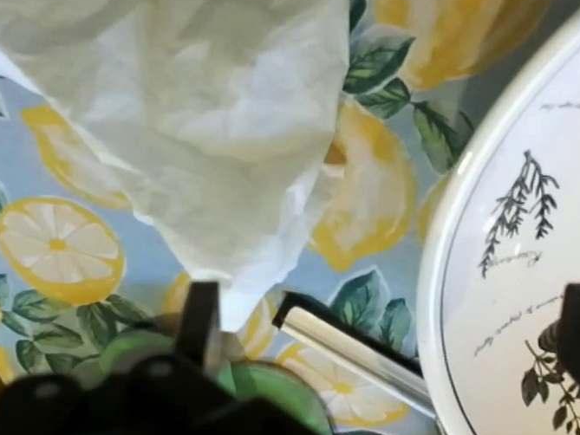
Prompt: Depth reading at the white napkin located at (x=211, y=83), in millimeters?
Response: 246 millimetres

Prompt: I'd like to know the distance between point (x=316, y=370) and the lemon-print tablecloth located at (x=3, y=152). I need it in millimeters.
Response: 212 millimetres

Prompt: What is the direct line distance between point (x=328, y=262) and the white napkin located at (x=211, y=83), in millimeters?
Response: 124 millimetres

